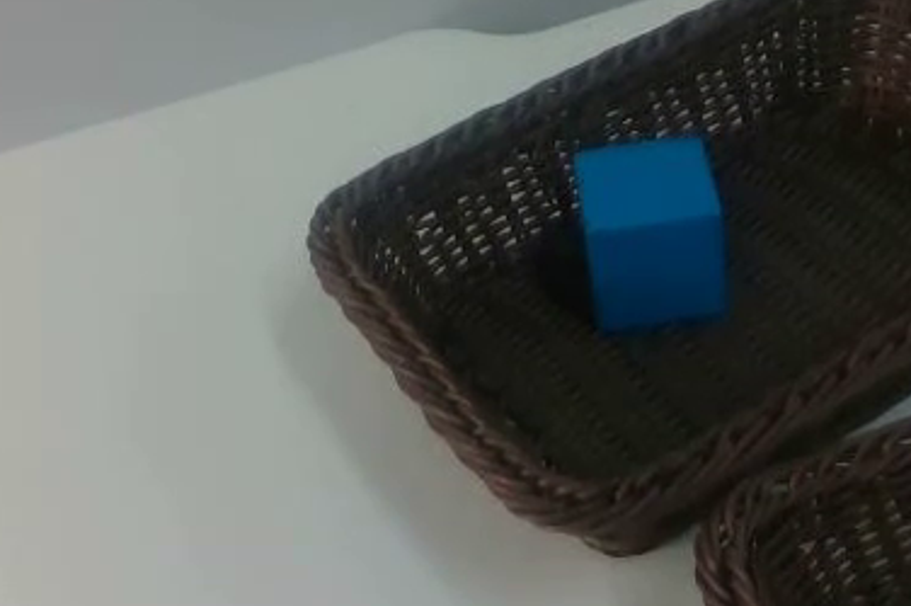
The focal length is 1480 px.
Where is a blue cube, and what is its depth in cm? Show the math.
Pixel: (650, 231)
Endpoints: (640, 142), (667, 326)
Apparent size = sqrt((667 - 640)^2 + (326 - 142)^2) = 186 px
Actual size: about 7.0 cm
Depth = focal length * actual size / apparent size = 1480 * 7.0 / 186 = 55.7 cm
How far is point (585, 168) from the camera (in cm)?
55.3
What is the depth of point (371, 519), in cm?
54.0
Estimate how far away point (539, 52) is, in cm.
71.0
